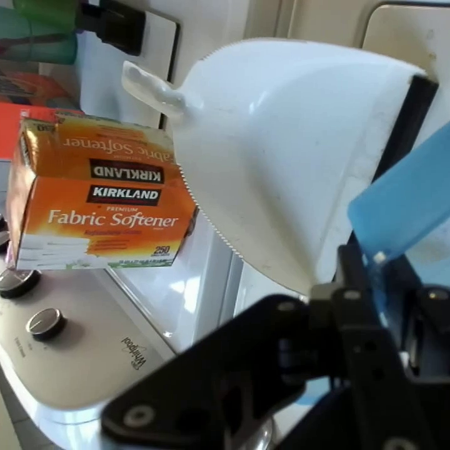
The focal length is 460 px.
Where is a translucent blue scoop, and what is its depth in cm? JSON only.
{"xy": [425, 181], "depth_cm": 16.1}
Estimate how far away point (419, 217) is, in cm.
15.3
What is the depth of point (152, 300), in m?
0.670
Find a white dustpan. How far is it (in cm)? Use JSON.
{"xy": [280, 138], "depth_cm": 43.9}
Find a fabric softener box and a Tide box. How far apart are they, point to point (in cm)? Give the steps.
Fabric softener box: pixel (99, 213), depth ≈ 48.7 cm
Tide box: pixel (0, 119), depth ≈ 72.3 cm
Difference in the image plane ≈ 29.5 cm
Depth difference = 72.3 - 48.7 = 23.6 cm
Straight-line distance = √(difference in the image plane² + depth difference²) = √(29.5² + 23.6²) = 37.8 cm
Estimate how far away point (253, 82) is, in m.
0.429
